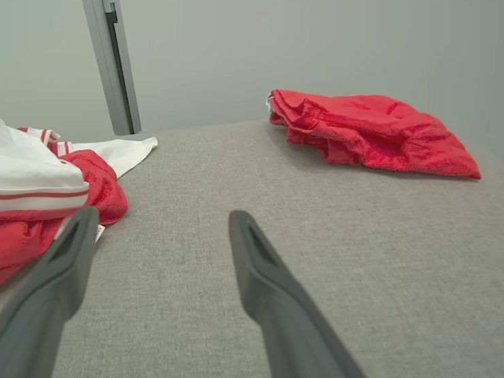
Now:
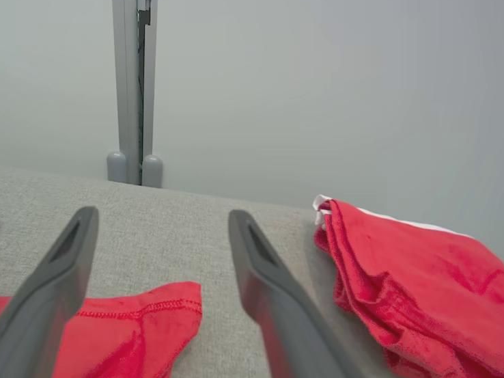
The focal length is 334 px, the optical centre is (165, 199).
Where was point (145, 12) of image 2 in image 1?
[112, 13]
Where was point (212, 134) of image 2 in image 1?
[186, 99]
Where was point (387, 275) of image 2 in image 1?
[305, 99]
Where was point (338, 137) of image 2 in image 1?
[286, 77]
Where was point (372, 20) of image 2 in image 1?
out of view
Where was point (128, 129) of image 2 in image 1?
[117, 113]
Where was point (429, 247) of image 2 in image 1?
[344, 99]
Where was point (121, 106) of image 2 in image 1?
[108, 94]
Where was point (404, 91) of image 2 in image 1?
[325, 26]
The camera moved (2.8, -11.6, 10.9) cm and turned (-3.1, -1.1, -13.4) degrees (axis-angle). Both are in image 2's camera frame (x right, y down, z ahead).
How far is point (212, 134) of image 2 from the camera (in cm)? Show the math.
Same point in image 1: (186, 99)
Lens distortion: small
Corrected for the turn = (186, 99) rotated by (3.1, 1.1, 13.4) degrees = (218, 87)
Parallax in y = 87 - 134 = -47 px
Pixels from centre = 87 - 199 = -112 px
Depth = (focal length * move down - pixels from centre * move ahead) / parallax = (334 * (-11.6) - (-112) * 10.9) / (-47) = (-3874.4 - (-1220.8)) / (-47) = -2653.6 / (-47) = 56.5 cm
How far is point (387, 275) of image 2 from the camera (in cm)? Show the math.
Same point in image 1: (305, 99)
Lens distortion: small
Corrected for the turn = (305, 99) rotated by (3.1, 1.1, 13.4) degrees = (337, 115)
Parallax in y = 115 - 275 = -160 px
Pixels from centre = 115 - 199 = -84 px
Depth = (focal length * move down - pixels from centre * move ahead) / parallax = (334 * (-11.6) - (-84) * 10.9) / (-160) = (-3874.4 - (-915.6)) / (-160) = -2958.8 / (-160) = 18.5 cm
